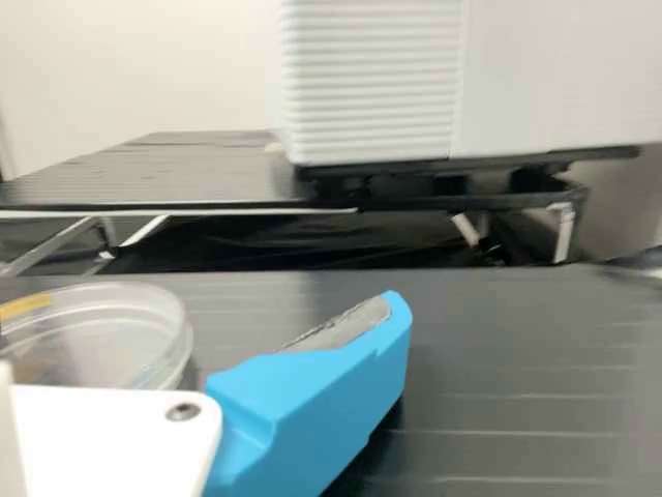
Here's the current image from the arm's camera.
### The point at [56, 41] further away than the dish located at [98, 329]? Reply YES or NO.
YES

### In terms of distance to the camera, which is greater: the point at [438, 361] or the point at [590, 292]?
The point at [590, 292]

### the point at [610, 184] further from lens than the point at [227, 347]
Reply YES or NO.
YES

